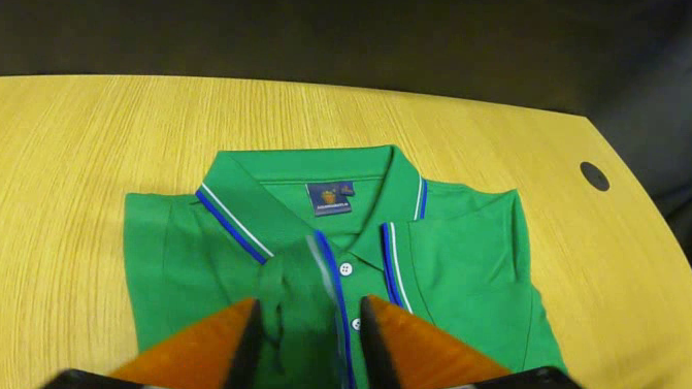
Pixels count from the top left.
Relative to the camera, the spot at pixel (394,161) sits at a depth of 9.7 in.
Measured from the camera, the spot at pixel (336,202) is 9.0 in away.
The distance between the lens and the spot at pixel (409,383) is 3.3 in.
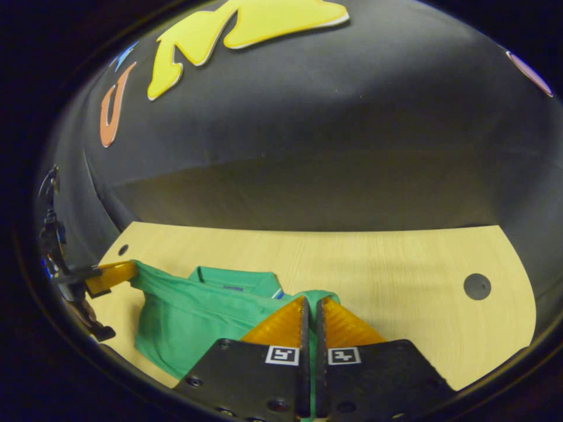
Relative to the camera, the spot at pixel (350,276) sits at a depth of 9.4 in.
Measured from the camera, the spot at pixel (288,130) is 7.7 in away.
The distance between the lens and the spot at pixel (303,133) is 7.6 in.
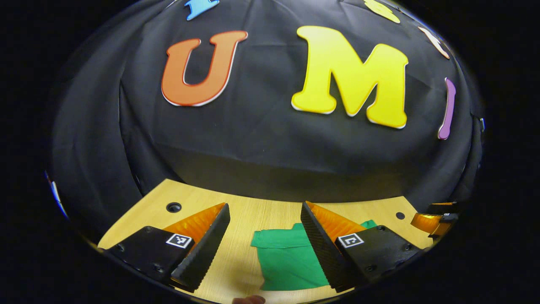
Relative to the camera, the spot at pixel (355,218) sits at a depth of 13.8 in.
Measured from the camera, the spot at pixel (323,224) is 3.8 in away.
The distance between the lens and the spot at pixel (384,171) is 12.9 in.
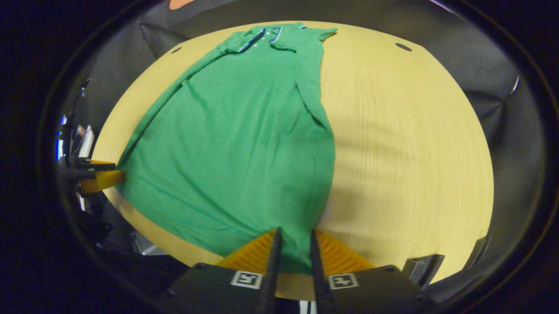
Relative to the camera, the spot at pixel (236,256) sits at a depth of 3.5 in.
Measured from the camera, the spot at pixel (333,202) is 5.5 in away.
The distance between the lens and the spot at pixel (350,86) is 7.7 in.
